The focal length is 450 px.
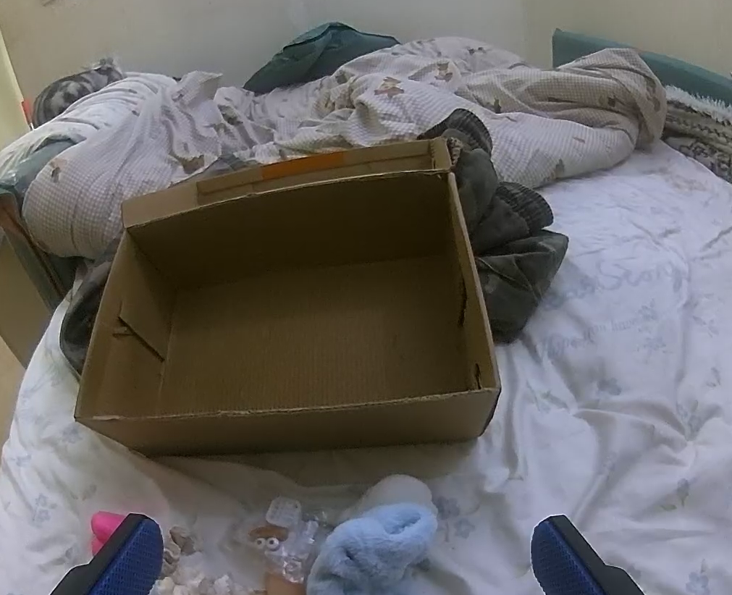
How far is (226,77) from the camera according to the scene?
1.57m

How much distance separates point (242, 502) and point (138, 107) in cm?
85.9

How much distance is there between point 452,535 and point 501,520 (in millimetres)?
34

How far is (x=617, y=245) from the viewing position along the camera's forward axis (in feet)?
1.64

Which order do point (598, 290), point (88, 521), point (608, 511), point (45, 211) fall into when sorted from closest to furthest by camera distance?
point (608, 511) < point (88, 521) < point (598, 290) < point (45, 211)

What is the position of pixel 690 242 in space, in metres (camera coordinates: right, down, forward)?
(0.452, -0.105, 0.505)

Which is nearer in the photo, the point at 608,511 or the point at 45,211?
the point at 608,511

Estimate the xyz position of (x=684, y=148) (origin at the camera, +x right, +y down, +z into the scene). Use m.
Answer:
(0.722, -0.389, 0.797)

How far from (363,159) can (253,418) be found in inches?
14.01

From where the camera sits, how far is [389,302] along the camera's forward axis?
1.297ft

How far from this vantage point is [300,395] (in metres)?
0.35

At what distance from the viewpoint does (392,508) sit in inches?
8.77

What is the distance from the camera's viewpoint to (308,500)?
28.0 cm

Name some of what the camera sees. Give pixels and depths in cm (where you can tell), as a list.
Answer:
- pink toy (108,529)
- packet (284,535): 25.2 cm

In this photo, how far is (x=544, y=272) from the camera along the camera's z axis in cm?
39.3

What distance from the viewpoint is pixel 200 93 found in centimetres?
91.3

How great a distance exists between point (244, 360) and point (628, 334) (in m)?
0.35

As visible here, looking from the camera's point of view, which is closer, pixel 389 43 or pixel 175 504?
pixel 175 504
